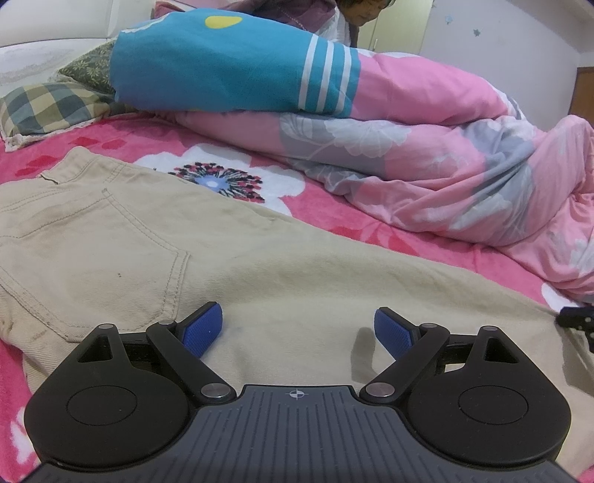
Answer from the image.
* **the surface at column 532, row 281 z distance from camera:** 309 millimetres
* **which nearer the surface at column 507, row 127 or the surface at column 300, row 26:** the surface at column 507, row 127
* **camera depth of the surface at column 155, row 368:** 84 millimetres
